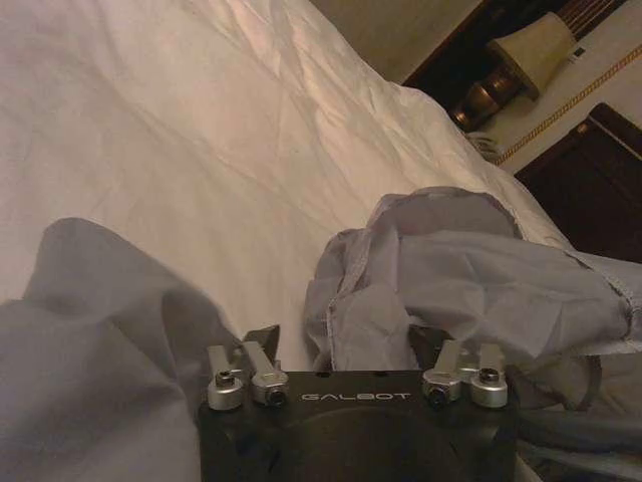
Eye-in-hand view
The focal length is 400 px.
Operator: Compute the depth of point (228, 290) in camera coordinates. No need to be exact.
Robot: 28 centimeters.
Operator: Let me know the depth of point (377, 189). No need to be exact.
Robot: 63 centimeters.
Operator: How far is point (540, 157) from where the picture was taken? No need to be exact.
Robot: 212 centimeters.
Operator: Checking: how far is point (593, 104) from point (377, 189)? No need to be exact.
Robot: 210 centimeters.
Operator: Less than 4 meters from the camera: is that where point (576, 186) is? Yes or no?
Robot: Yes.
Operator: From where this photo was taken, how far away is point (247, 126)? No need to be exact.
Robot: 44 centimeters.
